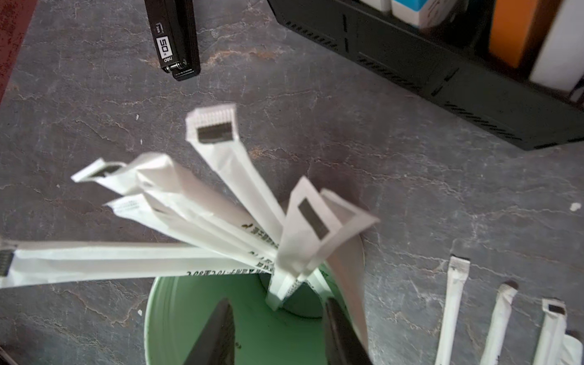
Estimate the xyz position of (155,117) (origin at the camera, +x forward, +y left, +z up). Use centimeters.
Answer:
(31.6, 16.1, 7.2)

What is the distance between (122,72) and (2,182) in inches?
9.39

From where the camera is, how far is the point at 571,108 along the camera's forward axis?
154 mm

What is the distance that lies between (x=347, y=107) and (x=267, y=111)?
0.268ft

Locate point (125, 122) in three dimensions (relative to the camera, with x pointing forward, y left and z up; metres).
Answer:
(0.326, 0.203, 0.069)

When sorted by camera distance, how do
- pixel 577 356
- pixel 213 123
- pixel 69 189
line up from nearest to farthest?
pixel 213 123 < pixel 577 356 < pixel 69 189

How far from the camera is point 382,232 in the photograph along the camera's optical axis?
260mm

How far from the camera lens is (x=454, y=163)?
246mm

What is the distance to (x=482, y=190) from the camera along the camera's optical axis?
0.242 metres

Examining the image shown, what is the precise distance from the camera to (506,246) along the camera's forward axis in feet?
0.783

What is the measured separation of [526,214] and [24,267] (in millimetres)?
311

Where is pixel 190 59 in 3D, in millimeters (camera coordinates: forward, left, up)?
(295, 113, 128)

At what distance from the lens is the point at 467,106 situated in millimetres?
217

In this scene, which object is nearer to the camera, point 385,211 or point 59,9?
point 385,211

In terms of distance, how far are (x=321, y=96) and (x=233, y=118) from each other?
20.6 centimetres

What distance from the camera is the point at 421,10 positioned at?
0.516 ft

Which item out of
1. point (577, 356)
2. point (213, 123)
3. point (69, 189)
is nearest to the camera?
point (213, 123)

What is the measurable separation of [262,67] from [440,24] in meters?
0.166

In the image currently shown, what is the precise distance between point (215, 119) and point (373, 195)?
0.207m

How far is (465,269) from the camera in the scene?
0.244m

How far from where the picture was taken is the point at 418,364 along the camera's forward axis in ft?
0.835

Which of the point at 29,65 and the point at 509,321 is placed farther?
the point at 29,65

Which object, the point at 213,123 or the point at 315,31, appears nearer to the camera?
the point at 213,123
